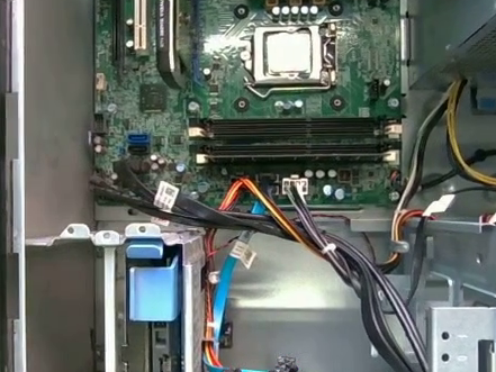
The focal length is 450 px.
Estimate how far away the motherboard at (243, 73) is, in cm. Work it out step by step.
Physical size ~ 24.4 cm
Edge pixels: (96, 73), (399, 73)
Apparent size = 399 - 96 = 303 px
Distance = focal length * physical size / apparent size = 450 * 24.4 / 303 = 36.2 cm
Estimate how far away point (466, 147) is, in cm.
35.4
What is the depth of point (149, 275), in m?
0.218
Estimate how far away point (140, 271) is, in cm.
21.8
